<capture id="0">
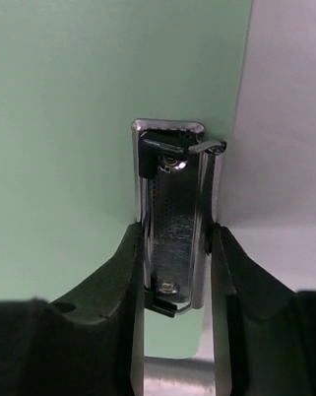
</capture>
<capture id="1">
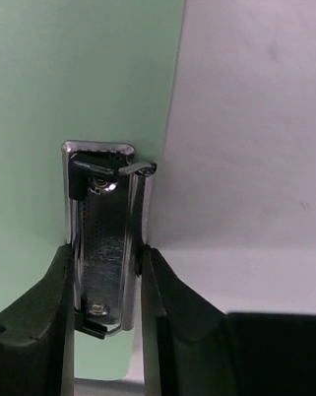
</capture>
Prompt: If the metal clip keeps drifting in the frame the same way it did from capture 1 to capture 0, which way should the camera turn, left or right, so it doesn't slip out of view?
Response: right

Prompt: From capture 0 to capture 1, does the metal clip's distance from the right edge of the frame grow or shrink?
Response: grow

